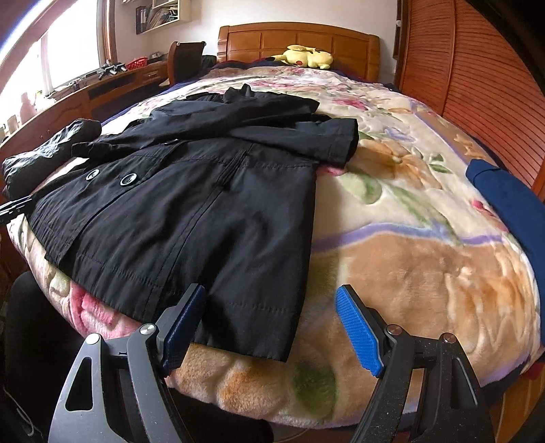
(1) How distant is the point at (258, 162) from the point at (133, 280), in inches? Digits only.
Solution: 6.2
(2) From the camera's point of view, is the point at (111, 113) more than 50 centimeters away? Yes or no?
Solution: yes
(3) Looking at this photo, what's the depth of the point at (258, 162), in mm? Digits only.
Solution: 205
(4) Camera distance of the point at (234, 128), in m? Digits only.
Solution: 0.264
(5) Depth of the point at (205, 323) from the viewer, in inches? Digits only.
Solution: 4.0
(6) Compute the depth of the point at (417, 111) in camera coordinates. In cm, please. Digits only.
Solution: 50.4
